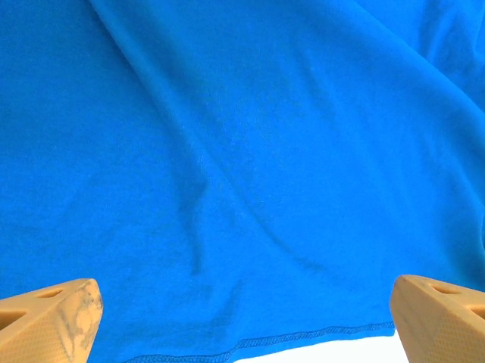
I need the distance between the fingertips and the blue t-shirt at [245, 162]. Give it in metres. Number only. 0.106
